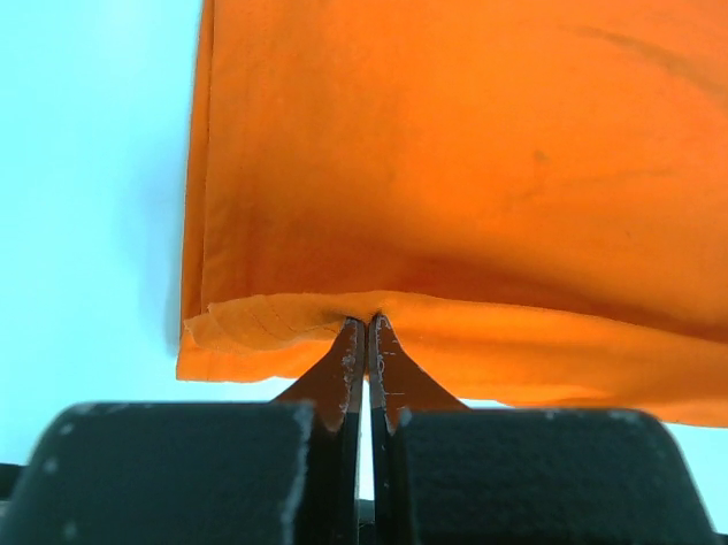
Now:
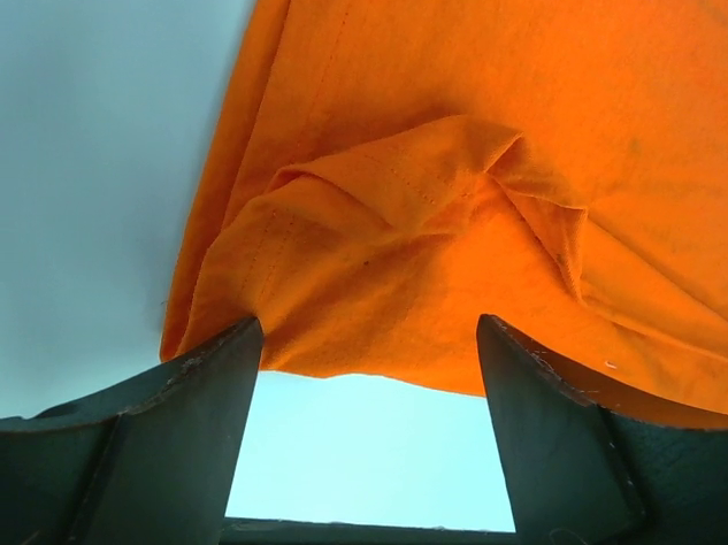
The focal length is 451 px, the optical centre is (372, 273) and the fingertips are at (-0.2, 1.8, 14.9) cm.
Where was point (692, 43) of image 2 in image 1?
[568, 60]
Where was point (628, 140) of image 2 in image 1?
[530, 153]
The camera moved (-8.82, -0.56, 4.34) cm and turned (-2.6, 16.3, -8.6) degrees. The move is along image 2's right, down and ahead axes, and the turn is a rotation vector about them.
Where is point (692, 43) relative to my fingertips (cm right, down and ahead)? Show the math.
Match in image 1: (568, 60)
Lens distortion: small
With the camera's turn undone = (568, 60) rotated by (2.6, -16.3, 8.6) degrees = (460, 75)
Shift in x = 460 - 692 = -232 px
Pixels from centre = 460 - 372 = 88 px
Depth = (focal length * move right - pixels from centre * move ahead) / shift = (451 * (-8.82) - 88 * 4.34) / (-232) = (-3977.82 - 381.92) / (-232) = -4359.74 / (-232) = 18.8 cm
Right of the camera ≈ 13.5 cm
Down from the camera ≈ -9.7 cm
Offset = (right, down, depth) - fingertips = (13.5, -9.7, 18.8) - (-0.2, 1.8, 14.9) = (13.7, -11.5, 3.9) cm
Would the fingertips close on that exact spot? no
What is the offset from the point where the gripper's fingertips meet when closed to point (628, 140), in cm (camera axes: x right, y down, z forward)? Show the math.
Match in image 1: (530, 153)
Lens distortion: small
With the camera's turn undone = (530, 153) rotated by (2.6, -16.3, 8.6) degrees = (414, 153)
Shift in x = 414 - 628 = -214 px
Pixels from centre = 414 - 372 = 42 px
Depth = (focal length * move right - pixels from centre * move ahead) / shift = (451 * (-8.82) - 42 * 4.34) / (-214) = (-3977.82 - 182.28) / (-214) = -4160.1 / (-214) = 19.4 cm
Right of the camera ≈ 11.2 cm
Down from the camera ≈ -5.8 cm
Offset = (right, down, depth) - fingertips = (11.2, -5.8, 19.4) - (-0.2, 1.8, 14.9) = (11.4, -7.6, 4.5) cm
Would the fingertips close on that exact spot? no
